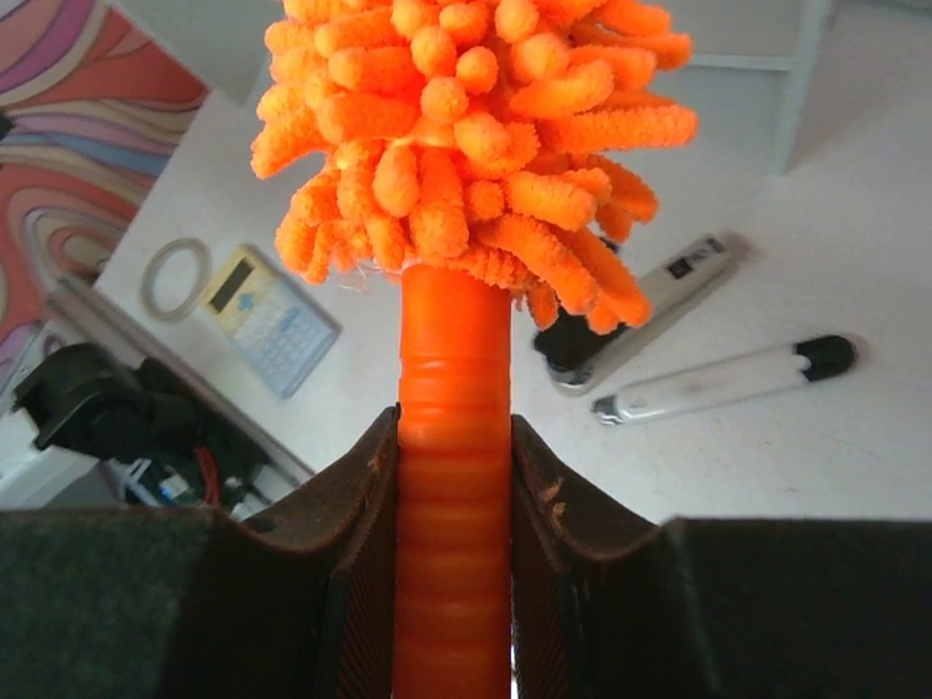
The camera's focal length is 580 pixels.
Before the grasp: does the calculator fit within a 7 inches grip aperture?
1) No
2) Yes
2)
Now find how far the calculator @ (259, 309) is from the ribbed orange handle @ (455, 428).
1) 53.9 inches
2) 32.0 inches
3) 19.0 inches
3)
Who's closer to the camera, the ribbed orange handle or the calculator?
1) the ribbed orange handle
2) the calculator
1)
